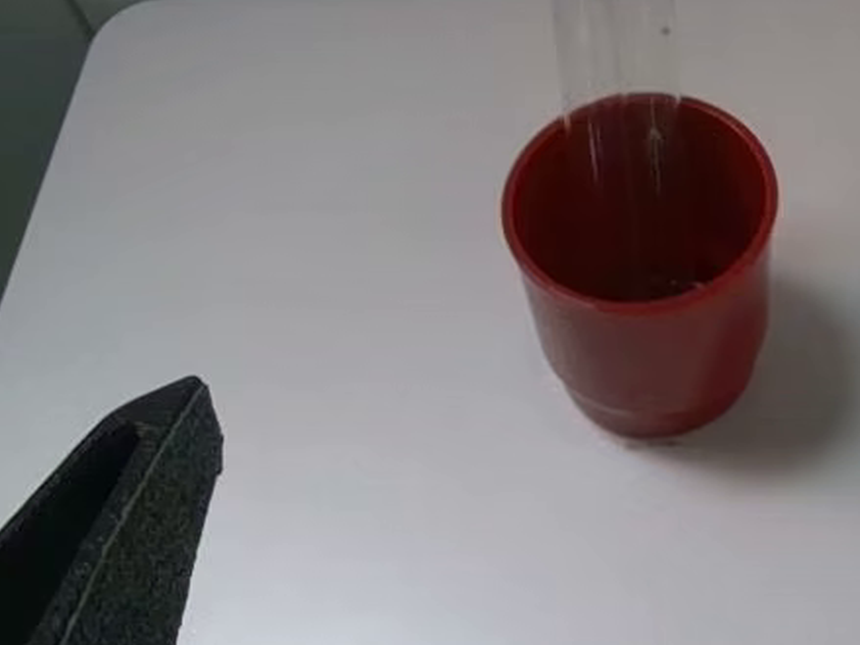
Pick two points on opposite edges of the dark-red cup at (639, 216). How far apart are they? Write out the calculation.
True span: about 11.0 cm
Edge pixels: (639, 97), (639, 436)
Apparent span = 436 - 97 = 339 px
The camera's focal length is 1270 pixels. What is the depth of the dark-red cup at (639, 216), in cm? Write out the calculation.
Distance = focal length * true span / apparent span = 1270 * 11.0 / 339 = 41.2 cm
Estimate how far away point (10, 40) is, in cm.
60.3
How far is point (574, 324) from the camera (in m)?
0.376
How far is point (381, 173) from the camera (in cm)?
50.9
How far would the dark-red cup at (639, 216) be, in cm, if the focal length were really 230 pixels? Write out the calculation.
Distance = focal length * true span / apparent span = 230 * 11.0 / 339 = 7.5 cm
